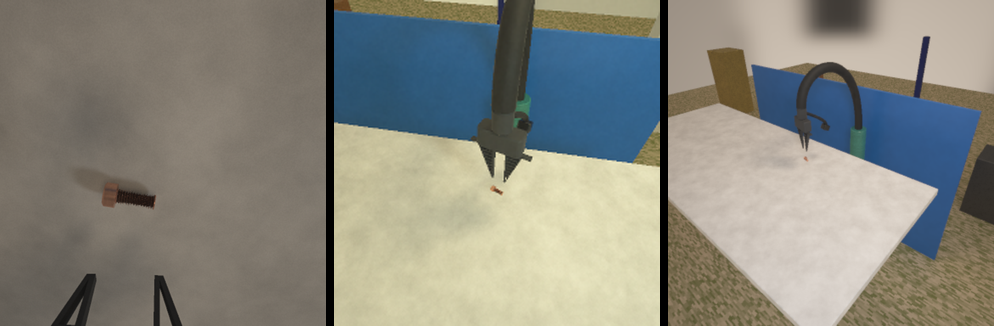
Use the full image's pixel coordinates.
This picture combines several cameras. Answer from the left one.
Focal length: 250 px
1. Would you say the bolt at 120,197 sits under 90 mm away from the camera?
No
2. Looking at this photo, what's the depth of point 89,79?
Maybe 134 mm.
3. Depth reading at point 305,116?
Around 143 mm.
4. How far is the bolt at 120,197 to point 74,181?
Close to 34 mm.
